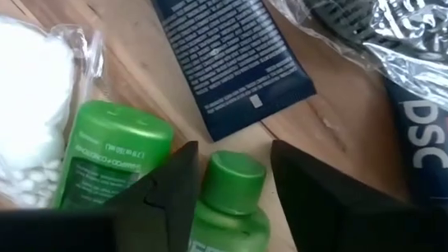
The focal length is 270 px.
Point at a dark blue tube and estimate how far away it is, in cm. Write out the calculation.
Pixel: (221, 38)
Edges: (172, 50), (265, 6)
Size in the image = √((265 − 172)² + (50 − 6)²) = 103 px
Physical size ≈ 3.7 cm
Distance from the camera = focal length × physical size / size in the image = 270 × 3.7 / 103 = 9.7 cm
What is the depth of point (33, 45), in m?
0.113
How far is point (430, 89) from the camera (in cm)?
8.7
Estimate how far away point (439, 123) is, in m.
0.087
